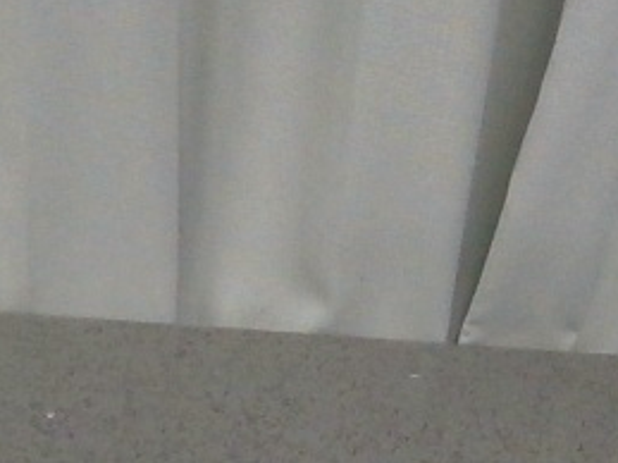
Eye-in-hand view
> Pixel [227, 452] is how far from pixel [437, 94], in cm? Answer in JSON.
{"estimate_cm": 24.2}
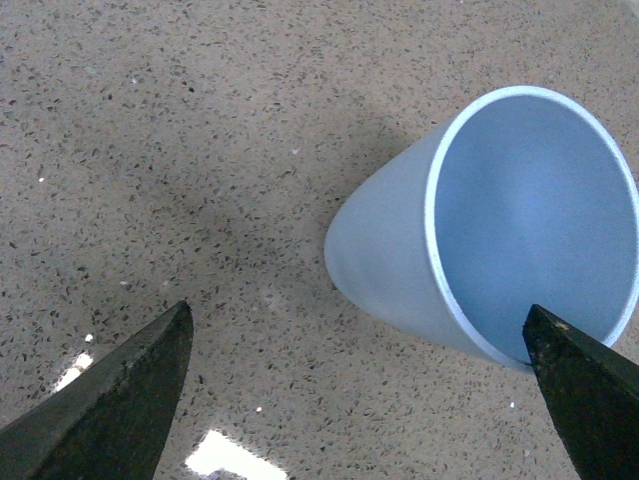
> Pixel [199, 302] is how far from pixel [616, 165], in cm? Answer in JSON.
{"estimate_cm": 15.9}
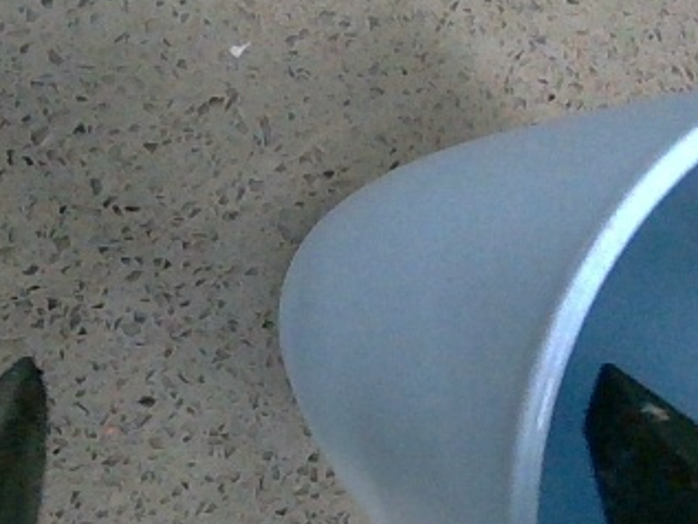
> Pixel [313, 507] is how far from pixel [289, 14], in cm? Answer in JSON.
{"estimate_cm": 10.0}
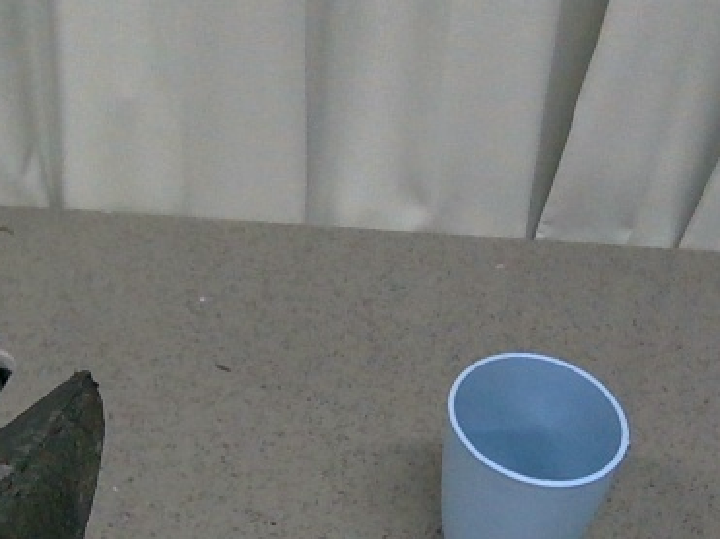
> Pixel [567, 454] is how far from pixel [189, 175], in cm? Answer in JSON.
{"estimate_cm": 39.1}
